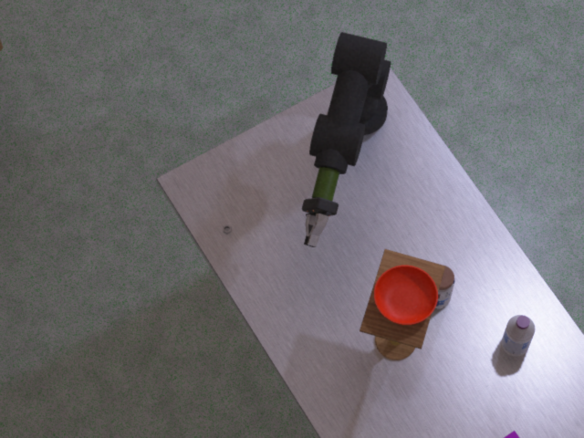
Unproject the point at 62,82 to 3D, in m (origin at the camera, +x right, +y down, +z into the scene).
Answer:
(-0.697, -0.414, 4.817)

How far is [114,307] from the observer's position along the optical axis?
177.57 inches

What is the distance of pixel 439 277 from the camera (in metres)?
3.521

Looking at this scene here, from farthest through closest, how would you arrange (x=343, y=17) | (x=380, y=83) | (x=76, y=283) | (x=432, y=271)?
1. (x=343, y=17)
2. (x=76, y=283)
3. (x=380, y=83)
4. (x=432, y=271)

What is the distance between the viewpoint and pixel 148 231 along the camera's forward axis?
4610mm

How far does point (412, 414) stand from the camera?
3674mm

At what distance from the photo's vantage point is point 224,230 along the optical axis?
12.662 ft

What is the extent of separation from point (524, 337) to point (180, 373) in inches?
46.02

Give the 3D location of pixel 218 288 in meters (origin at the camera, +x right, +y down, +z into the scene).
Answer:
(-0.210, 0.200, 4.534)

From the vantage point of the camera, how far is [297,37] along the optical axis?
192.15 inches

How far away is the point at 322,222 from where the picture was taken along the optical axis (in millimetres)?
3551

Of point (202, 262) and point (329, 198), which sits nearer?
point (329, 198)

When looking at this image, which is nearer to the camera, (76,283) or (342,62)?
(342,62)

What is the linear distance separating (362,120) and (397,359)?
62.4 centimetres

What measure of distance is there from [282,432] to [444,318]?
2.571 feet

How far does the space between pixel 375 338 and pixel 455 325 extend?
19.5 centimetres

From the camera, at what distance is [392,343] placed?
3.732 metres
